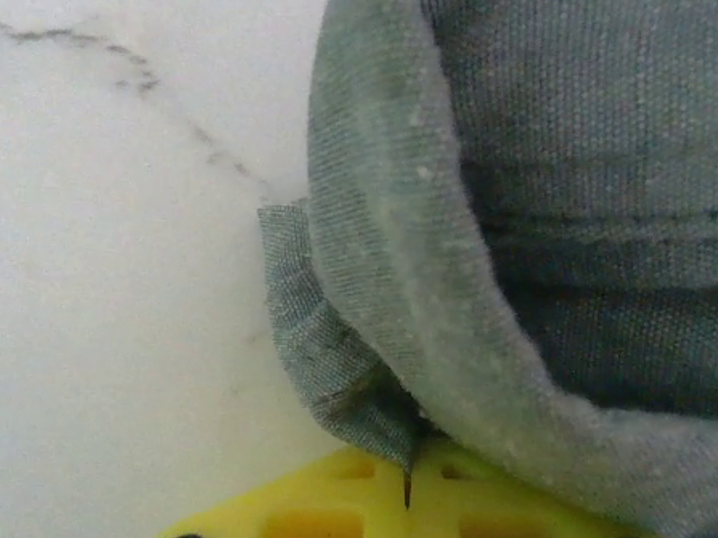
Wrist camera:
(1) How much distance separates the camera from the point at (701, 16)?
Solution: about 7.3 cm
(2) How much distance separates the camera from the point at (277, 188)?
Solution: about 8.5 cm
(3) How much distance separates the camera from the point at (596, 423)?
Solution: about 6.1 cm
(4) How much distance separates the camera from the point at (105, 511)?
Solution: about 8.6 cm
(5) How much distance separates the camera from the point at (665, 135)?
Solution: about 7.2 cm
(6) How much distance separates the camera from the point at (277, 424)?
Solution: about 9.1 cm
